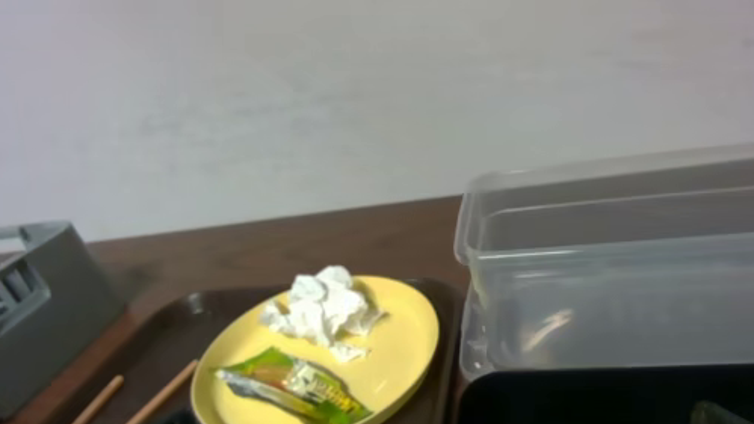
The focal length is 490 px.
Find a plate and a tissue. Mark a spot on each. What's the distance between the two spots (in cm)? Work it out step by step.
Plate: pixel (383, 376), depth ≈ 35.2 cm
Tissue: pixel (328, 308), depth ≈ 38.0 cm
Difference across the image ≈ 6.5 cm
Depth difference = 38.0 − 35.2 = 2.8 cm
Distance = √(difference across the image² + depth difference²) = √(6.5² + 2.8²) = 7.1 cm
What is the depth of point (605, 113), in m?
0.55
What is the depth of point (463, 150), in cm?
59.0
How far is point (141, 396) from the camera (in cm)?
38.3
